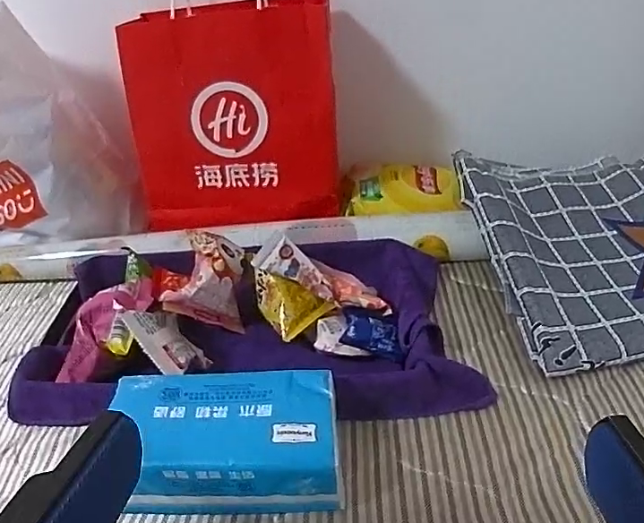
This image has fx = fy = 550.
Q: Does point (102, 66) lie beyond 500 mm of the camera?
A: yes
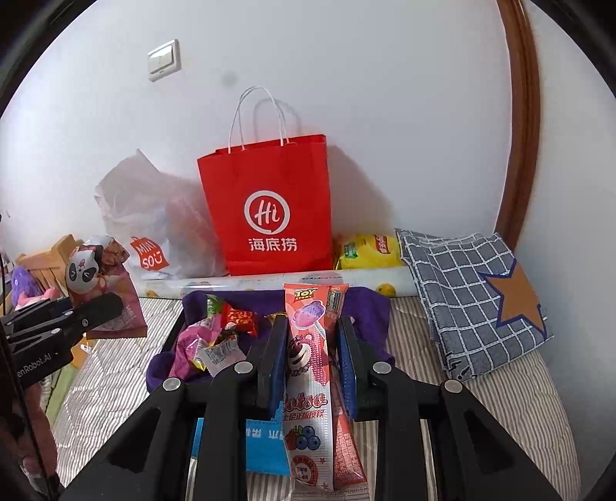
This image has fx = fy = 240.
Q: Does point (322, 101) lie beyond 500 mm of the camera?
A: no
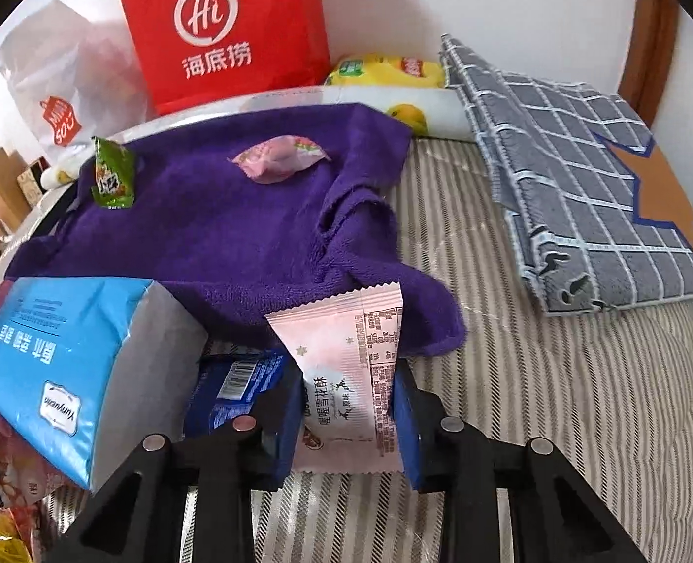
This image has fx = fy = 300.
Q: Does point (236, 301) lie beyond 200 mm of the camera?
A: no
